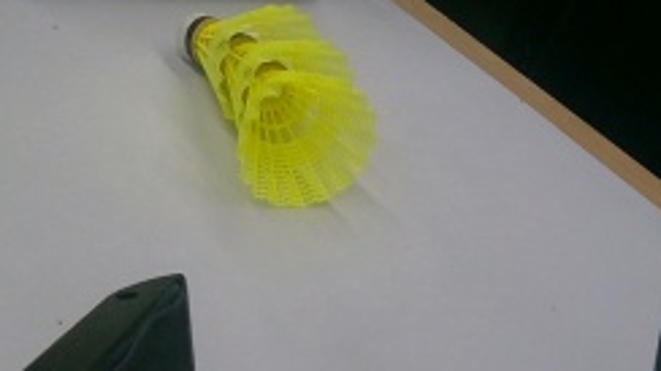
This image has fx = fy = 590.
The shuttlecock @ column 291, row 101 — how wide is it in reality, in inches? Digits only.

2.2

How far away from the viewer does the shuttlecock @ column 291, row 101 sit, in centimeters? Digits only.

27.0

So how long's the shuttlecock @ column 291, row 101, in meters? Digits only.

0.092

